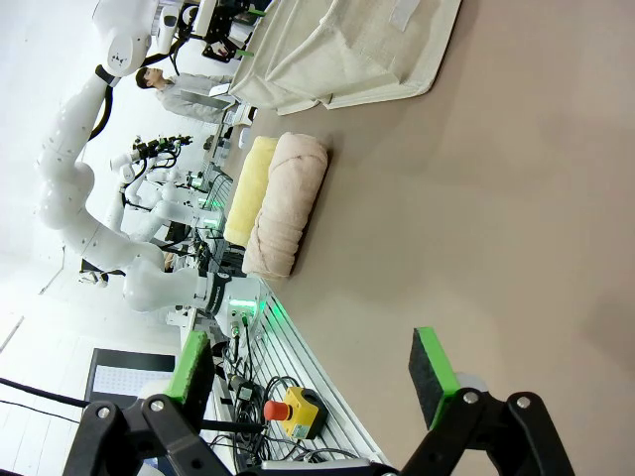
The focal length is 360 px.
Pixel (465,325) appears at a camera distance of 0.24 meters.
Pixel (545,140) appears at a camera distance of 0.21 meters.
Pixel (289,88) appears at a camera distance of 0.50 meters.
Pixel (208,30) appears at a camera distance of 0.57 meters.
Pixel (281,66) appears at a camera distance of 0.41 meters.
Pixel (575,89) appears at a camera distance of 0.19 meters.
By my estimate, pixel (398,409) is 0.27 meters from the camera.
